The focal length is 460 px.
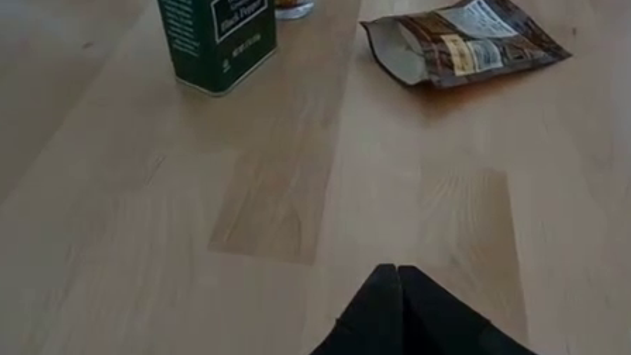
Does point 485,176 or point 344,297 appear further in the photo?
point 485,176

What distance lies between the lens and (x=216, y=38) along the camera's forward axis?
227 mm

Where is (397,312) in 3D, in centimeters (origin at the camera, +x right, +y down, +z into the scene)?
(1.4, 2.3, 7.7)

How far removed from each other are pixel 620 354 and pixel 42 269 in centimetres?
22.2

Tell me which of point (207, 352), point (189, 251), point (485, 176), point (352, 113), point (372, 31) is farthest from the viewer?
point (372, 31)

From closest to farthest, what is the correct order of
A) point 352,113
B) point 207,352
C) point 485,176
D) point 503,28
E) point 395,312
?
point 395,312 < point 207,352 < point 485,176 < point 352,113 < point 503,28

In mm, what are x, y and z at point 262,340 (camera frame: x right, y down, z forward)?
(-19, 58, 162)

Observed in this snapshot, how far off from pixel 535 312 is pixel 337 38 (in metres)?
0.195

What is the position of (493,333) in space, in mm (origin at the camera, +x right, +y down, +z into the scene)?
(28, 25, 68)

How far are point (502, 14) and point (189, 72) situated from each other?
21.3 centimetres

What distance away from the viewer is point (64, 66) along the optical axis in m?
0.257

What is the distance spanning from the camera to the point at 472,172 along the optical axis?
218 millimetres

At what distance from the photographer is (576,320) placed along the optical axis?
0.168 m

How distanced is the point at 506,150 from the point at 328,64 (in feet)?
0.365

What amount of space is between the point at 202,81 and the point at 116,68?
0.051 metres

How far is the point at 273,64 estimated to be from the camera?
26.7cm

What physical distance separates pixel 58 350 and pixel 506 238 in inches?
6.97

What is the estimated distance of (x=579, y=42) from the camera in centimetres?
30.0

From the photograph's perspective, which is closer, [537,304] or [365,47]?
[537,304]

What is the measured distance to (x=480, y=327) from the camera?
2.74 inches

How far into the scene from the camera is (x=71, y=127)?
0.228 metres

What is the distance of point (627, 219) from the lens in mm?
202

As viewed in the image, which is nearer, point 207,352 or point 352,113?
point 207,352
